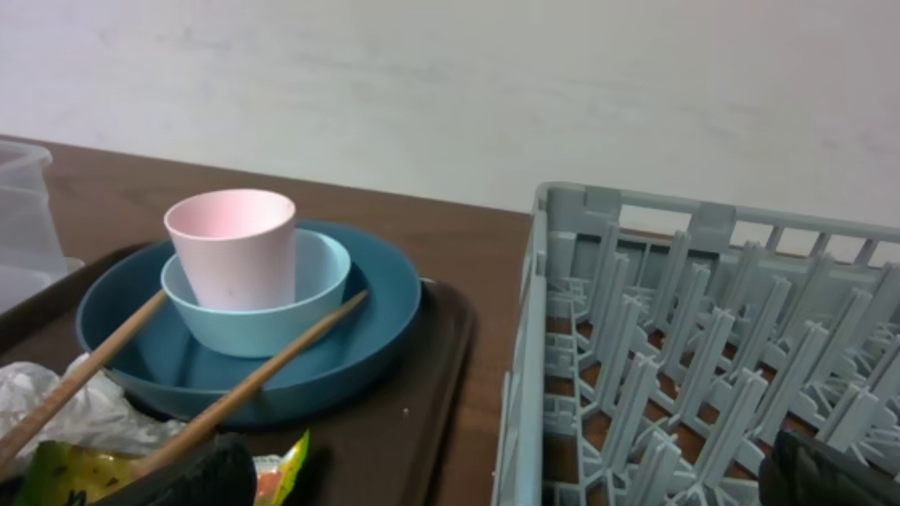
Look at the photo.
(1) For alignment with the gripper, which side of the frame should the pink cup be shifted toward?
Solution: right
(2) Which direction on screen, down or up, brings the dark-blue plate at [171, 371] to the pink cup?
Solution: up
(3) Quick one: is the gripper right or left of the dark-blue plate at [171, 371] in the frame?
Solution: right
